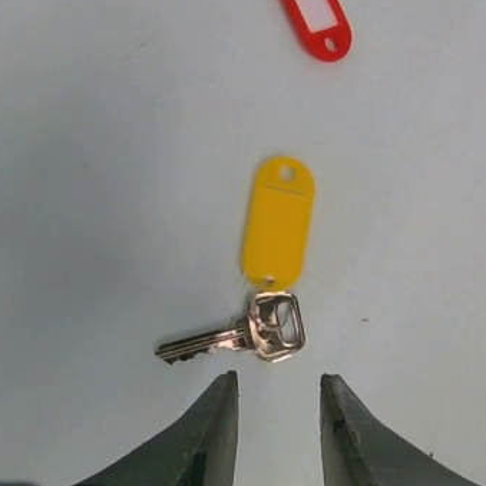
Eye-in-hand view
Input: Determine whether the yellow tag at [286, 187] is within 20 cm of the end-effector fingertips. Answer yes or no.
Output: Yes
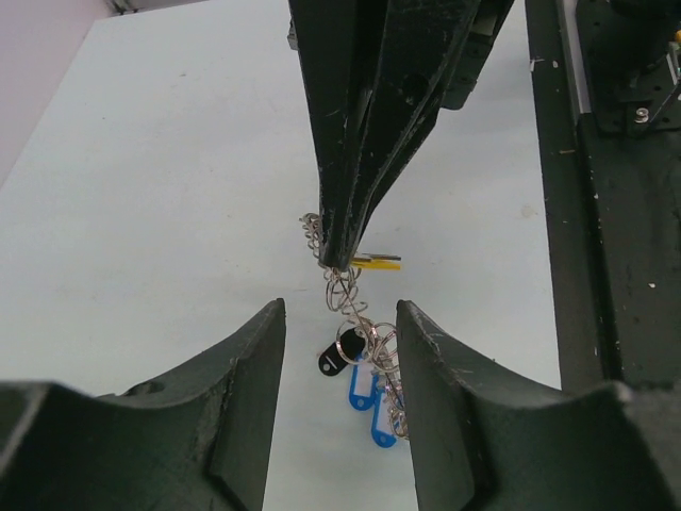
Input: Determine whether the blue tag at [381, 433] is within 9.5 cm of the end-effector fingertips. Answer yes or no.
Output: No
